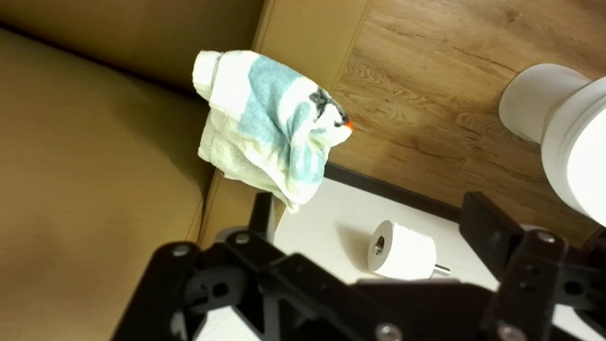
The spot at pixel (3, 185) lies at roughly 41.0 cm from the camera.
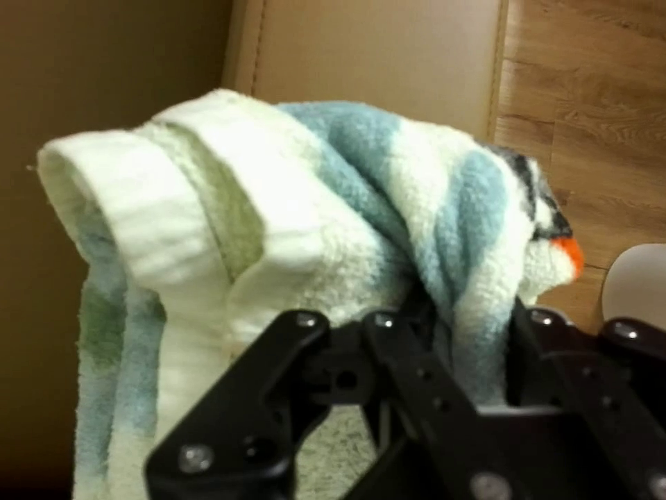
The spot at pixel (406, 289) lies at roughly 15.3 cm from the camera.
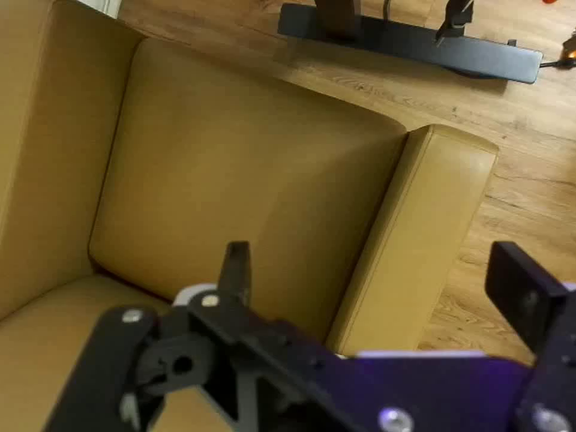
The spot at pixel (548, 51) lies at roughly 113.4 cm from the camera.
